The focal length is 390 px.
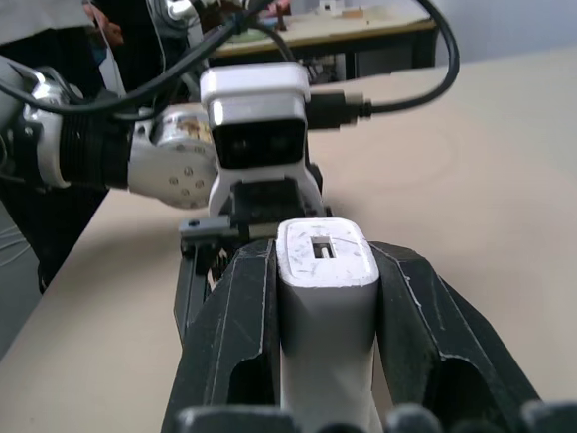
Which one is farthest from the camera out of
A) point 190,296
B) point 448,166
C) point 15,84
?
point 448,166

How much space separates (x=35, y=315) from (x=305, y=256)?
0.231 m

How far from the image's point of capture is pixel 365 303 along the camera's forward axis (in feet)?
0.264

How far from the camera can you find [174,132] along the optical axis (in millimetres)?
261

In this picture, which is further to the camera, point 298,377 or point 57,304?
point 57,304

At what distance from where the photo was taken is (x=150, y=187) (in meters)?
0.272

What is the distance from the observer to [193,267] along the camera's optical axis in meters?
0.182

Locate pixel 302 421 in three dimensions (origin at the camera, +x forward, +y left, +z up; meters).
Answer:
(0.095, -0.003, -0.050)

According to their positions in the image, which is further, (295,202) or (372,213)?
(372,213)

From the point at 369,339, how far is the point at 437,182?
26.1 cm

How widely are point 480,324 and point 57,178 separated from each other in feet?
0.897

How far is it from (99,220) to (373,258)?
31.2cm

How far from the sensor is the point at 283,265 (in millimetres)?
84

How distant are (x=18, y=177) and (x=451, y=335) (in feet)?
0.953

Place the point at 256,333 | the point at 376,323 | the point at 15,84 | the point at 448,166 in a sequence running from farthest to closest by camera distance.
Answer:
the point at 448,166 → the point at 15,84 → the point at 376,323 → the point at 256,333

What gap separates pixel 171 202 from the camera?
11.18 inches

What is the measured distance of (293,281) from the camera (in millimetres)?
79

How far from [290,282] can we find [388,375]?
2.7cm

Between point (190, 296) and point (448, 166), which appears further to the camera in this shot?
point (448, 166)

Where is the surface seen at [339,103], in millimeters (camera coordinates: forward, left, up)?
(227, -29, 65)

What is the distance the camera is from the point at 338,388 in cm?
9.3

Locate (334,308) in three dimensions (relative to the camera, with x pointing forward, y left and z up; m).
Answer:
(0.080, -0.009, -0.019)

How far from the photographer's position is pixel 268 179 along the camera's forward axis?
200 mm
